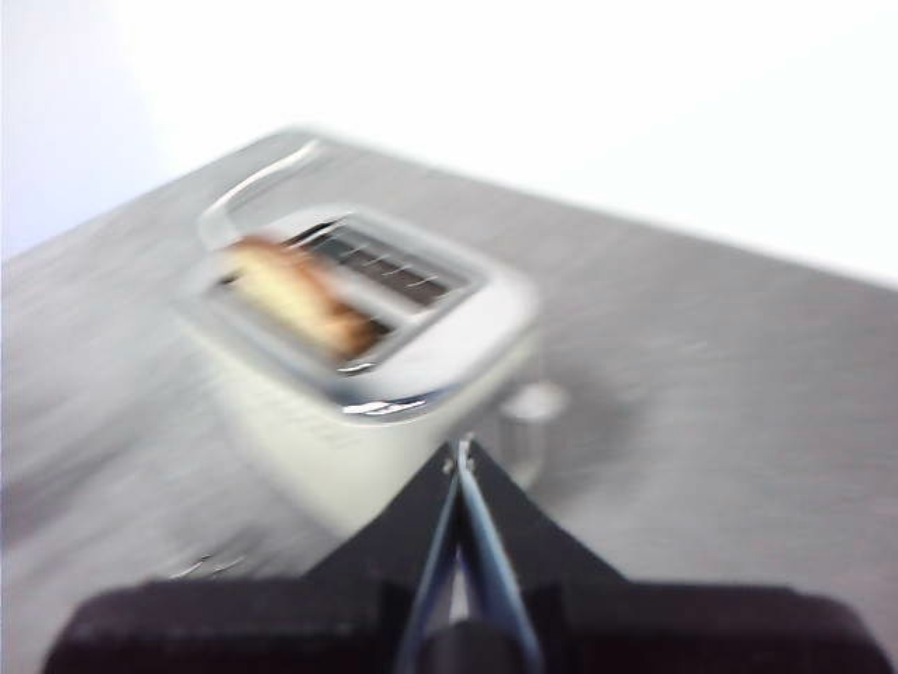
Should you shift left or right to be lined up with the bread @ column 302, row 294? left
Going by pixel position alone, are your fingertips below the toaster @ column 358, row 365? yes
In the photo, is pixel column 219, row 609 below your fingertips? yes
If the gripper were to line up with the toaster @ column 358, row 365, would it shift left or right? left
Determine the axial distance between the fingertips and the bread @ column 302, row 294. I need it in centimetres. 26.9 centimetres
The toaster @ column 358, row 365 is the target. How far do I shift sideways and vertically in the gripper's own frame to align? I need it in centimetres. 6.0 centimetres to the left / 7.9 centimetres down
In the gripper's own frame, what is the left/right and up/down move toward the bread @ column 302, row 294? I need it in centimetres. 9.8 centimetres to the left / 4.6 centimetres down
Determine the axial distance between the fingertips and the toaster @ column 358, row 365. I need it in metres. 0.235 metres
